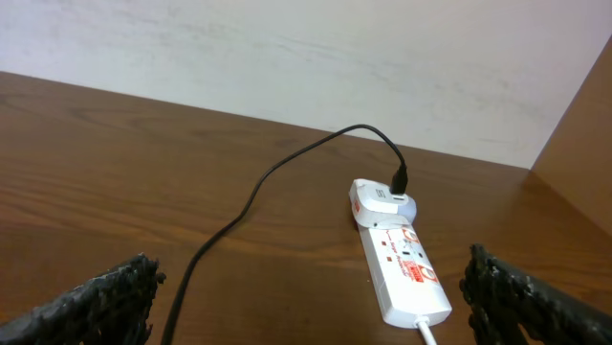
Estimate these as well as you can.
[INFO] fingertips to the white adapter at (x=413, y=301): right by 96 millimetres, down by 144 millimetres, forward by 127 millimetres
